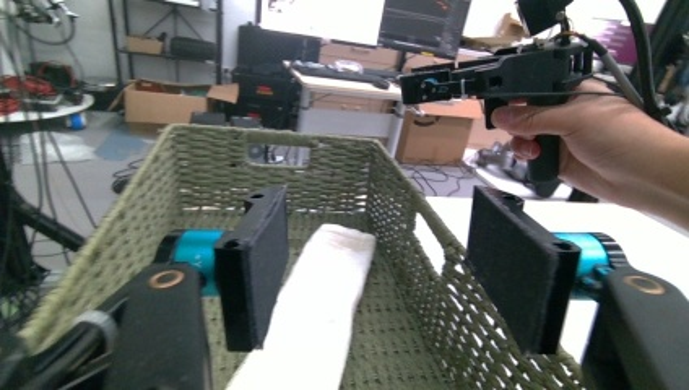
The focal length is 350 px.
[request] So how far away from us is the towel located at (316, 317) in this picture? Use centimeters. Return JSON.
[reply] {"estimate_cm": 30.9}
[request] The spot at pixel (290, 286) is how far from the camera? Use centimeters. Return JSON.
[reply] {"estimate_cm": 34.1}
[request] Where along the depth axis is the spot at pixel (632, 168), counting from the camera? Use centimeters. Return JSON.
[reply] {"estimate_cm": 23.1}
